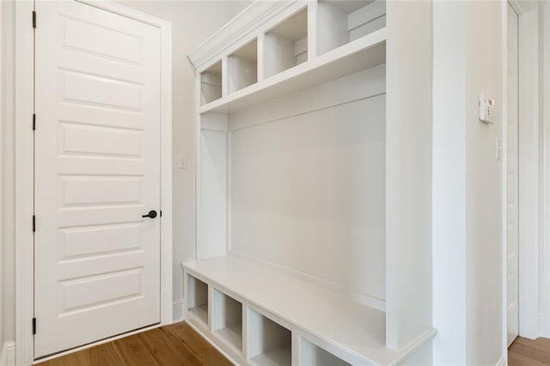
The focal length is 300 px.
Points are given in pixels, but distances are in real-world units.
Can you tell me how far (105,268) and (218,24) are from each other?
2241mm

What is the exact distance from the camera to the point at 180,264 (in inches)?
98.3

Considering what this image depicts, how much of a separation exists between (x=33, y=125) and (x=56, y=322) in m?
1.27

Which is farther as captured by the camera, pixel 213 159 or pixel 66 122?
pixel 213 159

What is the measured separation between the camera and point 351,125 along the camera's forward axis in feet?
5.77

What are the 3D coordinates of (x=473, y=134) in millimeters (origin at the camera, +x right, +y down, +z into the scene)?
(880, -215, 1336)

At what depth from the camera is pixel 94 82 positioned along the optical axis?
2.09m

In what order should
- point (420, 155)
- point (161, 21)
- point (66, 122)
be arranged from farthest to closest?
1. point (161, 21)
2. point (66, 122)
3. point (420, 155)

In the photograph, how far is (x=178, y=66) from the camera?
2.49 meters

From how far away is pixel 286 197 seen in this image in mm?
2191

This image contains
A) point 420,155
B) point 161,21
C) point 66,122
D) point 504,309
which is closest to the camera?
point 420,155

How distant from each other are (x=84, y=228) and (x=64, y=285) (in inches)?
15.0

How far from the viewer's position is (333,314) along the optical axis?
5.14 ft

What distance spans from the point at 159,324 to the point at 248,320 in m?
0.99

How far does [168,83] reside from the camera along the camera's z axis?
2416 mm

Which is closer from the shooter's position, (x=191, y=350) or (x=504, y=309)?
(x=504, y=309)

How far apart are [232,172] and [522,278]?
2404 mm

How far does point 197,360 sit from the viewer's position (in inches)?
75.5

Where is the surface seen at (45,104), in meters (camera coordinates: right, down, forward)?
(-1.46, -0.50, 1.93)

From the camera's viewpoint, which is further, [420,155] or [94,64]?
[94,64]

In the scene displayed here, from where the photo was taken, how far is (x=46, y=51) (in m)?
1.93

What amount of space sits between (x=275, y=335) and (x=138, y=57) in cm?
220

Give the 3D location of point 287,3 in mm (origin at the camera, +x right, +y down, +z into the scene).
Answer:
(70, -1006, 1688)
